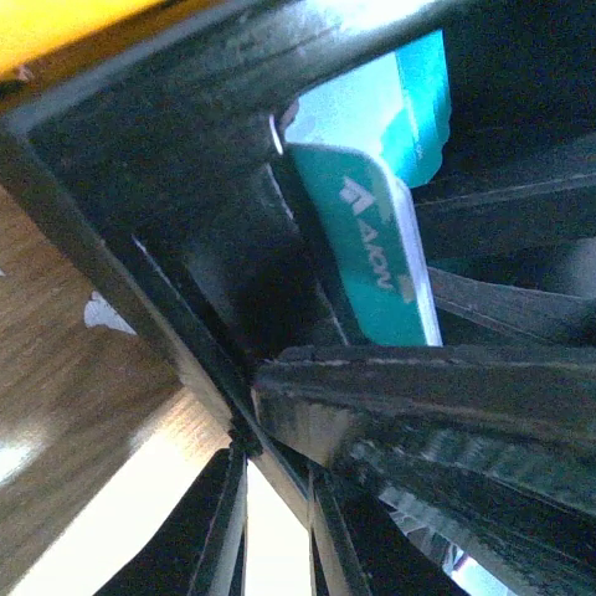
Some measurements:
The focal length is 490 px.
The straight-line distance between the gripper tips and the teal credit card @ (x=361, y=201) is 6.2 cm.
